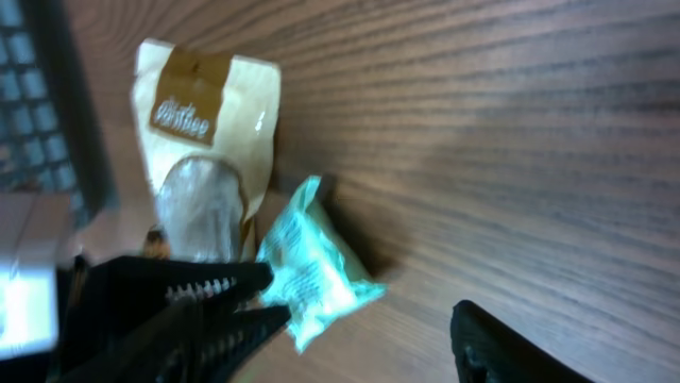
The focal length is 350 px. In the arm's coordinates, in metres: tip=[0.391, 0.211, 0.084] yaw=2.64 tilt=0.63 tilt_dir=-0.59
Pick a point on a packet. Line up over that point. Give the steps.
Packet: at (324, 286)
Going straight down, the gripper lands at: (452, 204)
Gap right in the image: about -0.054 m
Gap up in the image: about -0.053 m
Image right, in the arm's axes = (cos(yaw), sin(yaw)) = (cos(2.64), sin(2.64)) = (-0.877, 0.481)
Image up, in the arm's axes = (-sin(yaw), cos(yaw)) = (-0.481, -0.877)
Move = gap right * image right + gap up * image up = -0.054 * (-0.877, 0.481) + (-0.053) * (-0.481, -0.877) = (0.073, 0.021) m
Goal = tip + move = (0.391, 0.211) + (0.073, 0.021) = (0.464, 0.232) m
Distance to move = sqrt(0.073^2 + 0.021^2) = 0.076 m
Already lined up (within 0.02 m)? 0.076 >= 0.02, so no
